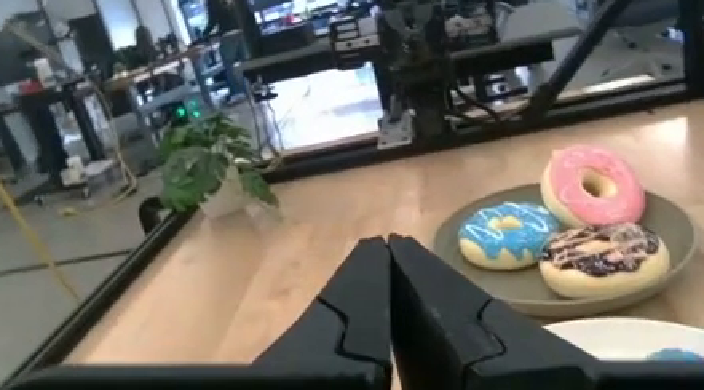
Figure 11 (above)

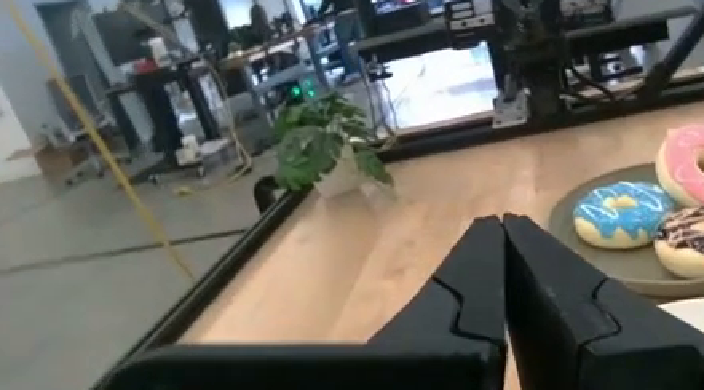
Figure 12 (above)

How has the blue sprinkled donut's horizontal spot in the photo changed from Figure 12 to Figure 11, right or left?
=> left
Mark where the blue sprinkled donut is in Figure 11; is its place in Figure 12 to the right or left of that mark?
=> right
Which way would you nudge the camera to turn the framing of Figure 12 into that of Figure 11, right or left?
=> right
